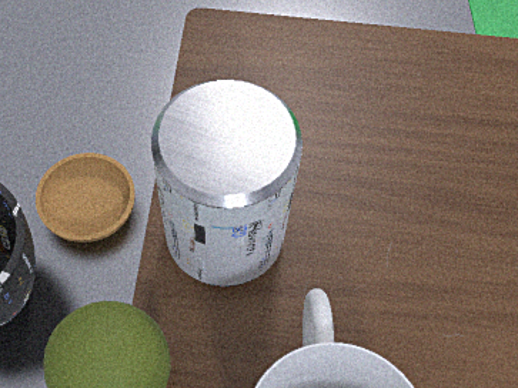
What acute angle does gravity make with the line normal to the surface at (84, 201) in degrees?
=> 0
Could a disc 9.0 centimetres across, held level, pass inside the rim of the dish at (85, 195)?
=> No.
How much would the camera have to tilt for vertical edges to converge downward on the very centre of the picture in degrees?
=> 29
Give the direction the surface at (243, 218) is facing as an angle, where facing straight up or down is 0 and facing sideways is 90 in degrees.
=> 90
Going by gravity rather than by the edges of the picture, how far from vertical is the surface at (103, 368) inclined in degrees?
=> 69
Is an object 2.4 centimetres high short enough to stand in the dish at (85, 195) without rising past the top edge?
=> No.
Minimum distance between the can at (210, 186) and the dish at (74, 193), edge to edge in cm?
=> 2.2
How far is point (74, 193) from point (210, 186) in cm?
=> 15.1
